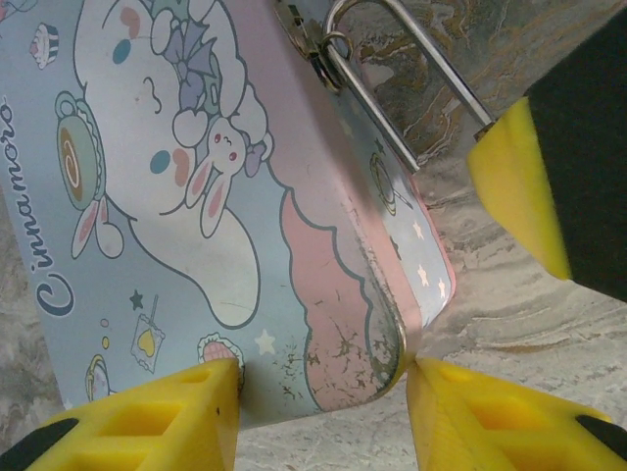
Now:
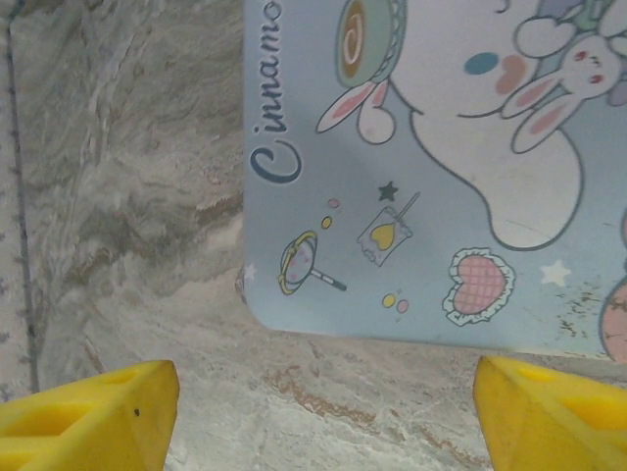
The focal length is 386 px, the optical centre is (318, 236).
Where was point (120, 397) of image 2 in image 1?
on the gripper
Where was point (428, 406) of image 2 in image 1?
[312, 450]
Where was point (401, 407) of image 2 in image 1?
[293, 460]
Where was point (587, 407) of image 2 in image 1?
on the gripper
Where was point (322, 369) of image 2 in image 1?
hidden
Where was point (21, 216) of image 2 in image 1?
out of view
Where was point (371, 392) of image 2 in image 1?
[266, 454]
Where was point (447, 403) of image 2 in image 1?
[325, 441]
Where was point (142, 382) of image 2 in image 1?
on the gripper
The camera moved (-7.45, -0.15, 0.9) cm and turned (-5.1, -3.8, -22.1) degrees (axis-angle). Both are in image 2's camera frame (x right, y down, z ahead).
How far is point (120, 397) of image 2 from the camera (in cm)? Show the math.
In image 1: it moves with the camera, so can't triangulate
Depth by eye ≈ 7.1 cm
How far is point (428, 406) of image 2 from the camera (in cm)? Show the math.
In image 1: (312, 450)
Lens distortion: small
With the camera's turn undone = (312, 450) rotated by (5.1, 3.8, 22.1) degrees = (267, 395)
Shift in x = 267 - 428 = -161 px
Pixels from centre = 267 - 318 = -51 px
Depth = (focal length × move right - pixels from centre × move ahead) / shift = (386 × (-7.45) - (-51) × 0.9) / (-161) = (-2875.7 - (-45.9)) / (-161) = -2829.8 / (-161) = 17.6 cm
